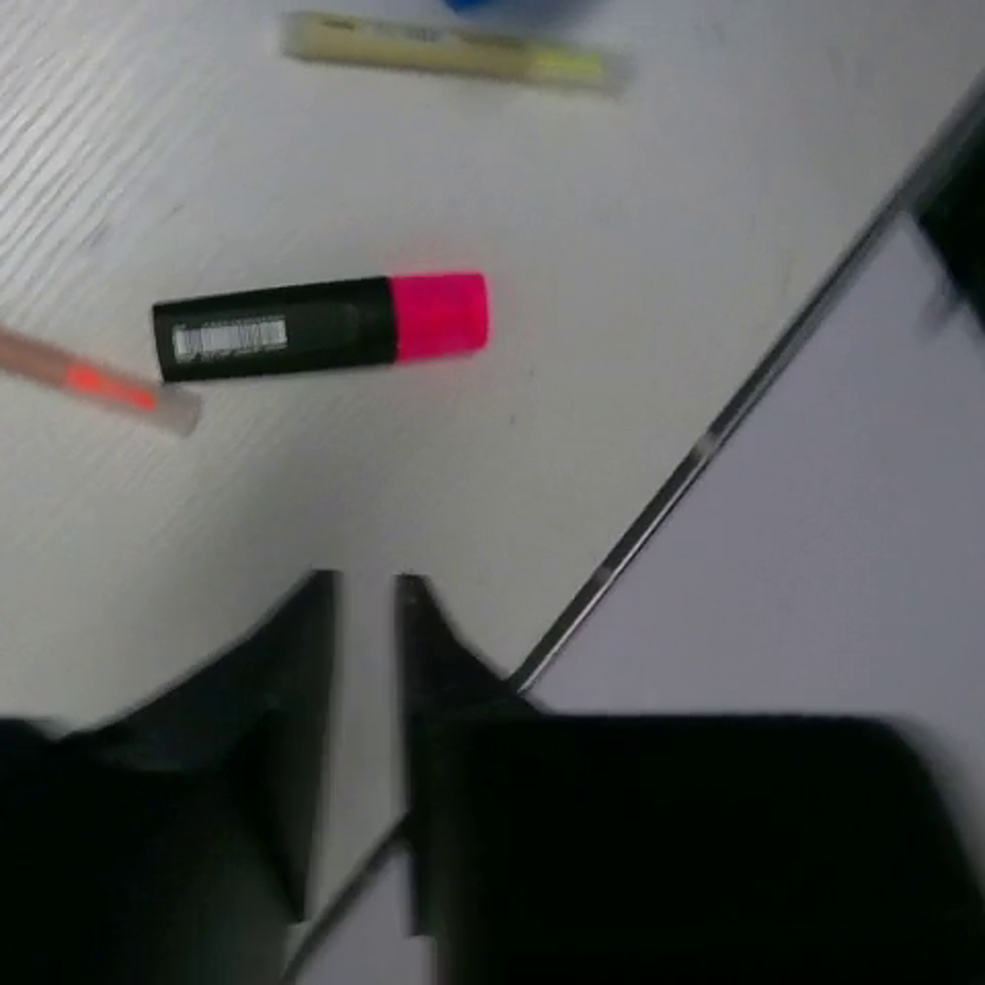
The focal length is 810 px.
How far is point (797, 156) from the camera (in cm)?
30.3
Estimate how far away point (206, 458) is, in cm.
25.7
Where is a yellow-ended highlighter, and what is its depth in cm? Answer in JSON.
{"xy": [343, 40], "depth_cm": 23.9}
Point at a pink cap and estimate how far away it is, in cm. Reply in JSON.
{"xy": [440, 308], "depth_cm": 25.6}
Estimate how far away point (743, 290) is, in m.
0.307
